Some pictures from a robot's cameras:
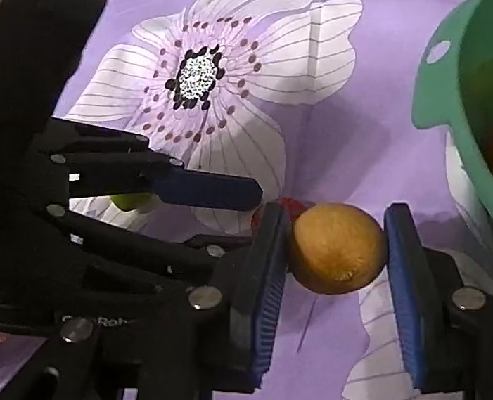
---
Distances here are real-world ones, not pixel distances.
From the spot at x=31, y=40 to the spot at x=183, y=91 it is 8 inches.
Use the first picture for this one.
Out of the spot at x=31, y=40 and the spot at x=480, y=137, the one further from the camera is the spot at x=480, y=137.
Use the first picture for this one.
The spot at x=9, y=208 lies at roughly 5 inches from the camera.
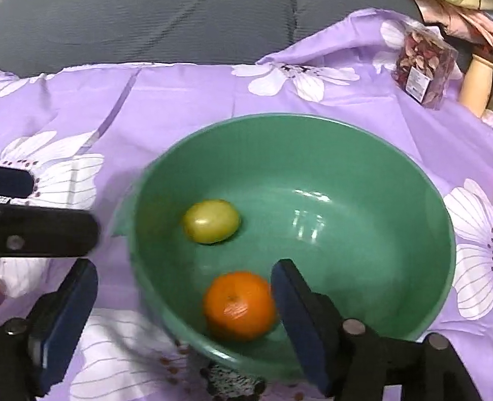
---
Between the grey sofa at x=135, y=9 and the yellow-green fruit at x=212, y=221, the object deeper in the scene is the grey sofa.
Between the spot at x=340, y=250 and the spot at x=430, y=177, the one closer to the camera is the spot at x=340, y=250.
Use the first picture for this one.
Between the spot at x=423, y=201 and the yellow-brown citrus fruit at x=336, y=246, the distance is 3 inches.
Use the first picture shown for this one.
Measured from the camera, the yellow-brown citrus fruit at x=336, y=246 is 4 inches away.
